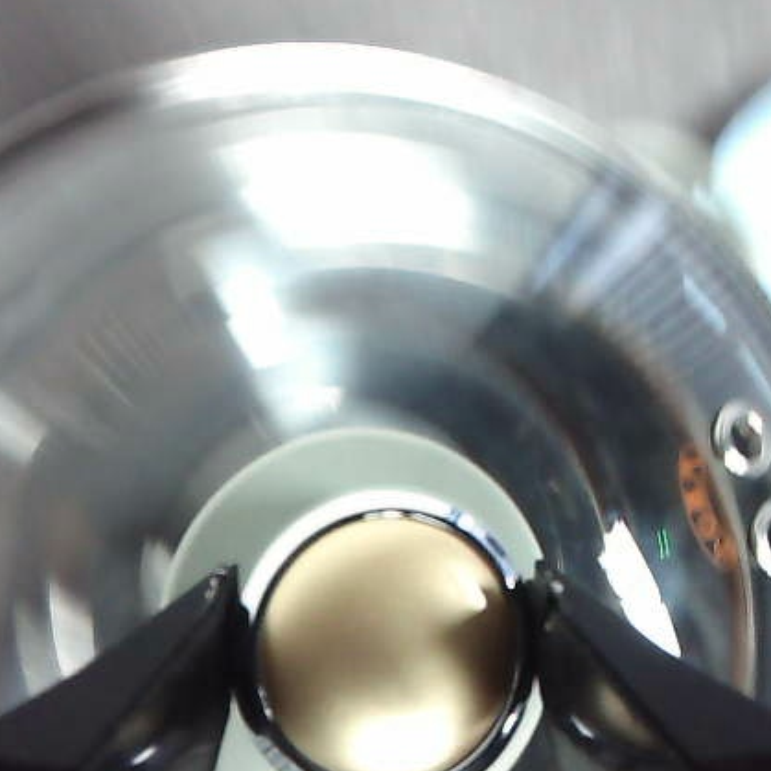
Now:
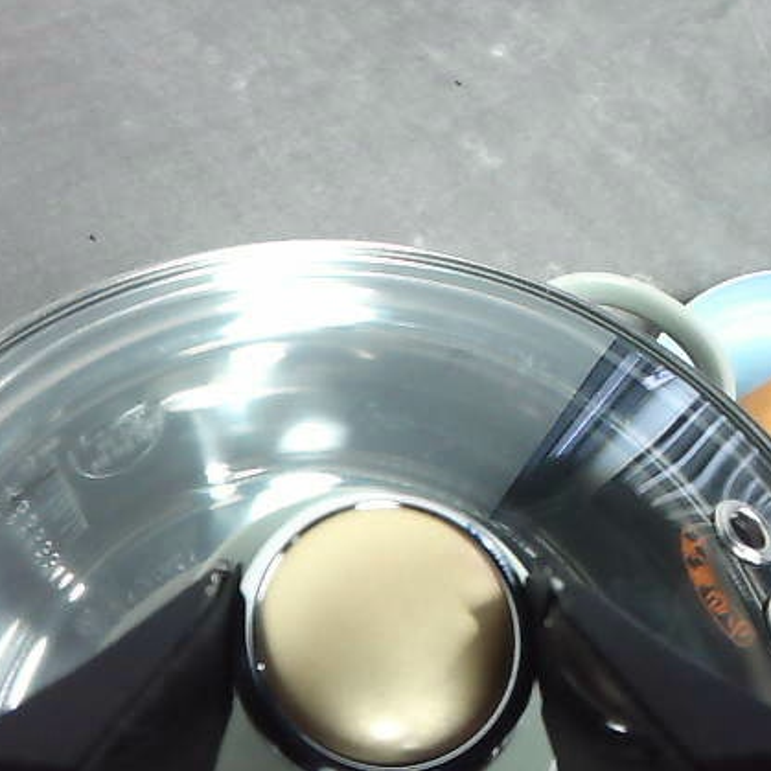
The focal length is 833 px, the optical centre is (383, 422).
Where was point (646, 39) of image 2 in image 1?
out of view
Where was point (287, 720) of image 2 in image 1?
moved
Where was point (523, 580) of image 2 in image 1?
on the gripper
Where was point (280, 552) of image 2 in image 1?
moved
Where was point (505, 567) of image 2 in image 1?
moved
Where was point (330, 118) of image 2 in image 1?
out of view
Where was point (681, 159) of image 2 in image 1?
out of view
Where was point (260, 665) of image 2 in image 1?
moved
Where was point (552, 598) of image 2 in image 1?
on the gripper
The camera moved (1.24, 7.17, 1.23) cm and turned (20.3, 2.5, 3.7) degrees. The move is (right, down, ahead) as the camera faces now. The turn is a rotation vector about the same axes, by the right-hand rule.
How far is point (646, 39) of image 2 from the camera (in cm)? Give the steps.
In image 1: out of view, so can't triangulate
Depth ≈ 49.9 cm
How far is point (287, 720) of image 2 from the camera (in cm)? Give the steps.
In image 1: it moved, so can't triangulate
Depth ≈ 11.1 cm
